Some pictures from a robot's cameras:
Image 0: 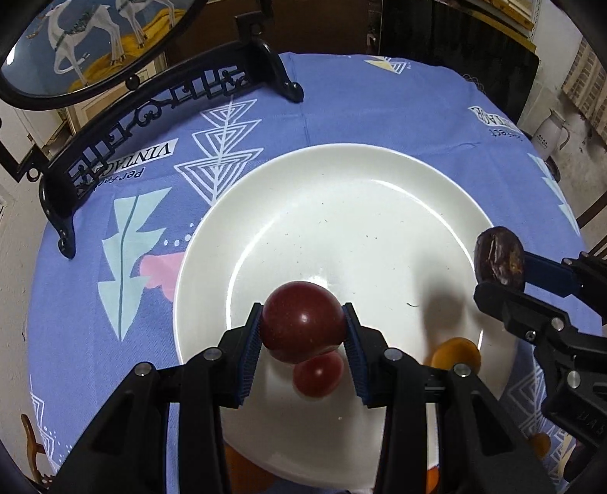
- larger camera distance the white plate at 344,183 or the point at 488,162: the point at 488,162
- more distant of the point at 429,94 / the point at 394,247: the point at 429,94
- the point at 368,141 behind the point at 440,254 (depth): 6.9 cm
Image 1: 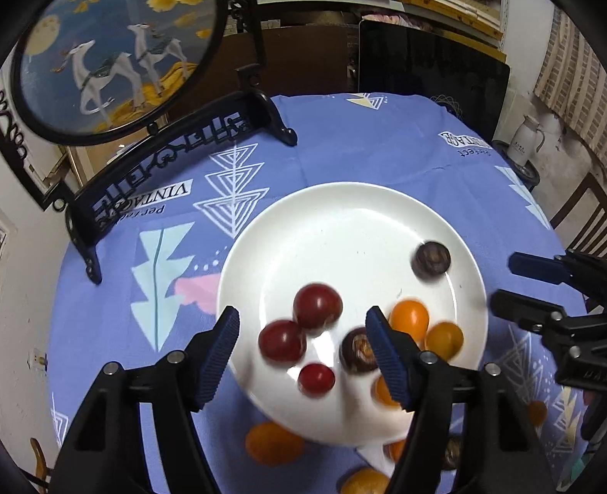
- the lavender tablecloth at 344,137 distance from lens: 37.1 cm
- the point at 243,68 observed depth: 28.1 cm
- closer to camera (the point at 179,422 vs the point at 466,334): the point at 179,422
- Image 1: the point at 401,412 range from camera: 15.0 cm
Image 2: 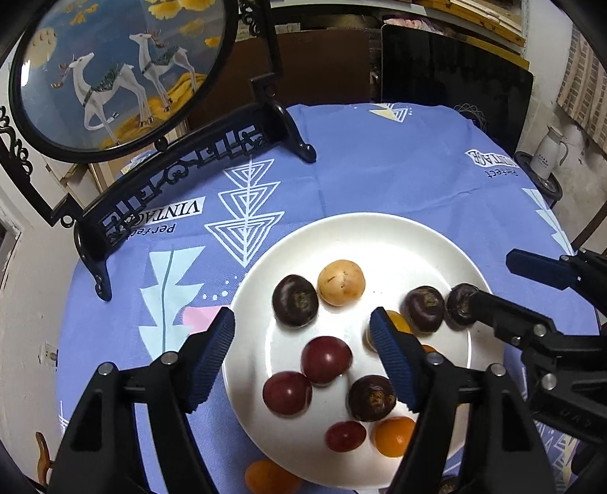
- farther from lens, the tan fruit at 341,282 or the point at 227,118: the point at 227,118
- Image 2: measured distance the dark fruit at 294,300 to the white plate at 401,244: 12.8 cm
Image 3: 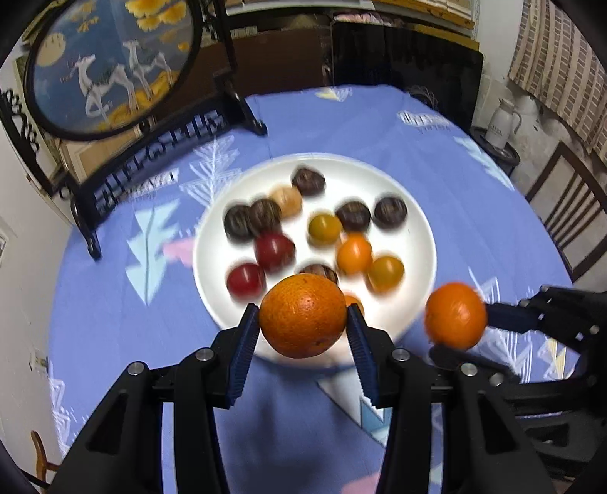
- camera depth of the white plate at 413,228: 25.1 cm
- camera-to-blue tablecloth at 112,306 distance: 23.3 cm
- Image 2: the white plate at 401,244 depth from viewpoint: 23.3 cm
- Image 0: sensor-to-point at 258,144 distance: 24.4 cm
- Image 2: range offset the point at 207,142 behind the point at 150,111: 8.3 cm
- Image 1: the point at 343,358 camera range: 17.4 cm
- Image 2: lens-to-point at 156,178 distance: 28.3 cm
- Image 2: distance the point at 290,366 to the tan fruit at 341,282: 8.5 cm
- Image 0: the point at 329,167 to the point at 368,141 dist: 8.9 cm
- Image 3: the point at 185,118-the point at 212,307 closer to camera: the point at 212,307
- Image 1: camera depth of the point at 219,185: 31.8 cm
